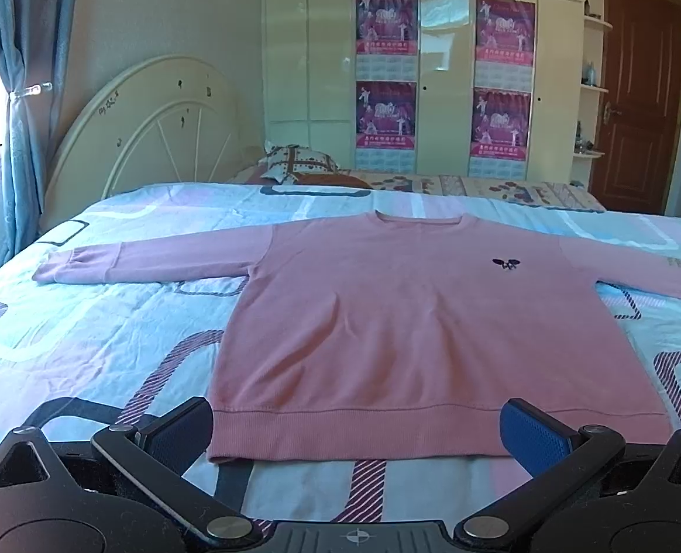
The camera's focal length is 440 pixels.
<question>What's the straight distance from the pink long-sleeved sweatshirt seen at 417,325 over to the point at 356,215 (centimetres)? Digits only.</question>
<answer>36.5</answer>
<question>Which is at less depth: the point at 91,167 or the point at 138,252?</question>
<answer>point at 138,252</answer>
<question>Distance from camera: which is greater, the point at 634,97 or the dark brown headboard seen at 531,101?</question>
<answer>can't see any dark brown headboard</answer>
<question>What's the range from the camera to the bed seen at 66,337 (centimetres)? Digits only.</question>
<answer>47.9</answer>
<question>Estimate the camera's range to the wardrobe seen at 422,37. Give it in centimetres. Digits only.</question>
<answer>243.9</answer>
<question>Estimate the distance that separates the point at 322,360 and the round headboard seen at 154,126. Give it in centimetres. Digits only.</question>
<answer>135.9</answer>
